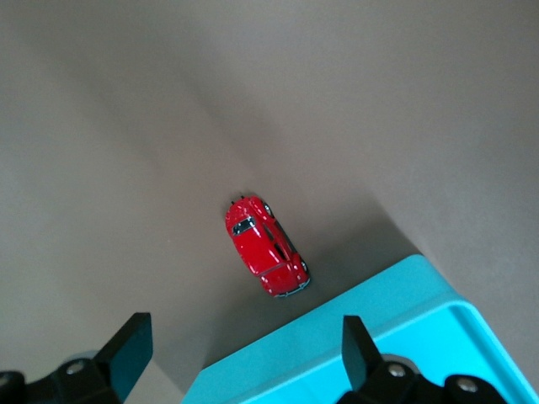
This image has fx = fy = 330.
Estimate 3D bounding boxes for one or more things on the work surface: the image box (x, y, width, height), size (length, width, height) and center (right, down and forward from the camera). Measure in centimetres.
- red toy car: [225, 195, 85, 102], [10.5, 4.6, 1.6], [-0.3, 4.4, 31.3] cm

